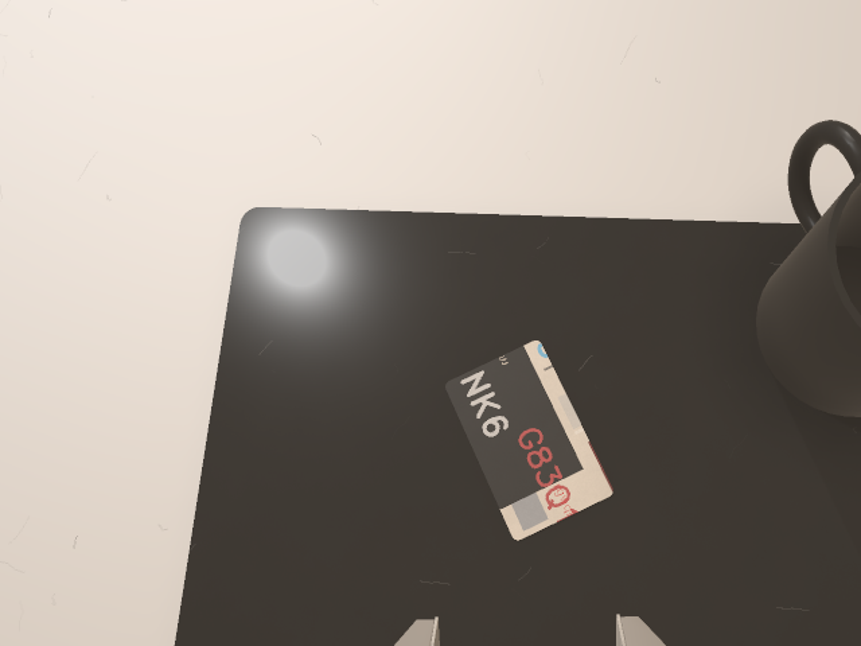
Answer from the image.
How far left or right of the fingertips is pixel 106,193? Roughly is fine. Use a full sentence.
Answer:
Compared with the fingertips, pixel 106,193 sits off to the side by 23 centimetres left.
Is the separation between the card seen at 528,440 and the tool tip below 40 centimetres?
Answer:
Yes.
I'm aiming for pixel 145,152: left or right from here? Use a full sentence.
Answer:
With the gripper as reference, pixel 145,152 sits to the left.
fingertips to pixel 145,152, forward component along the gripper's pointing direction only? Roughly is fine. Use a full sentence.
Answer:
Looking down the gripper's axis, the fingertips are behind pixel 145,152 by 32 centimetres.
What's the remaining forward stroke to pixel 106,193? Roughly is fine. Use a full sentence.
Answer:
The fingertips would draw level with pixel 106,193 after a forward move of 31 centimetres.
